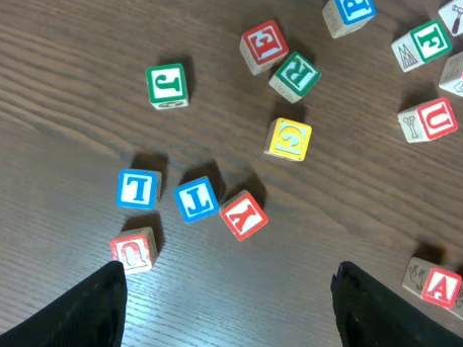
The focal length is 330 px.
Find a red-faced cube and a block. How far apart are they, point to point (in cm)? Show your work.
Red-faced cube: pixel (263, 49), depth ≈ 27.0 cm
Block: pixel (350, 8), depth ≈ 27.2 cm
Offset across the image ≈ 8.0 cm
Depth offset = 27.2 - 27.0 = 0.2 cm
Straight-line distance = sqrt(offset across the image^2 + depth offset^2) = sqrt(8.0^2 + 0.2^2) = 8.0 cm
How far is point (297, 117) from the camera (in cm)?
30.2
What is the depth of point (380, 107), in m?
0.306
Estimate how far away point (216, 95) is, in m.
0.298
